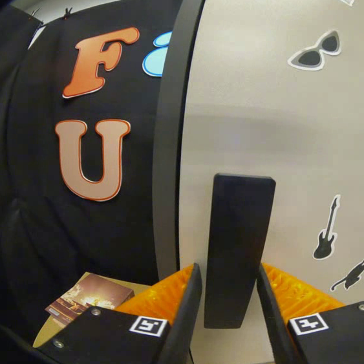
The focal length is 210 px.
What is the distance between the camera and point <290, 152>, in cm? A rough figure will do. 12 cm
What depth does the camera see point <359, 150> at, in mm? 110 mm
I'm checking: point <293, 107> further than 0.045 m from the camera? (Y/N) Y
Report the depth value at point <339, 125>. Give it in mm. 108 mm
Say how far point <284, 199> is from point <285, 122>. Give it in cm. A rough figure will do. 6 cm
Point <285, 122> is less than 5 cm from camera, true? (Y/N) N
